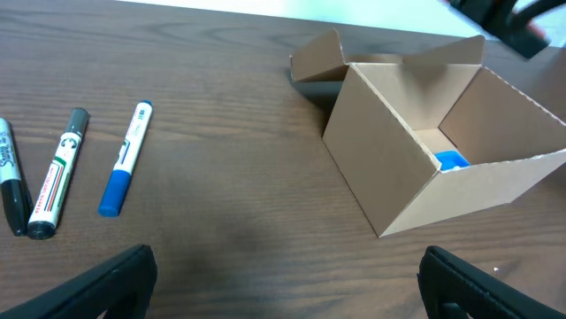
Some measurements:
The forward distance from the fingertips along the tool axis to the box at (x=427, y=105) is 0.29m.
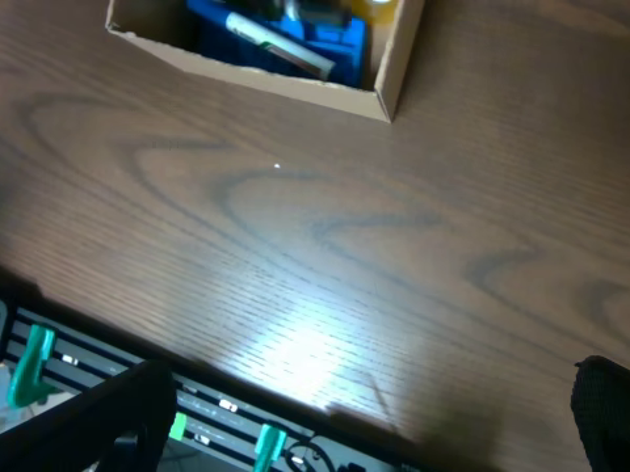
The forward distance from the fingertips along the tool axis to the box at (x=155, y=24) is 0.28m.
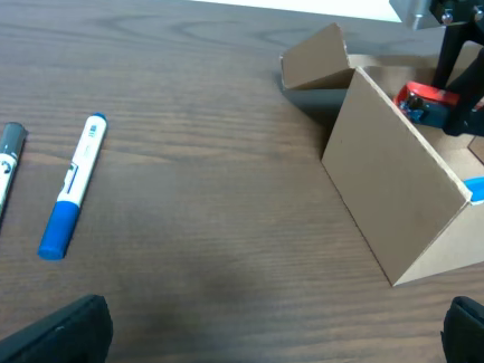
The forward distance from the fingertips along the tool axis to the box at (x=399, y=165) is 0.15m.
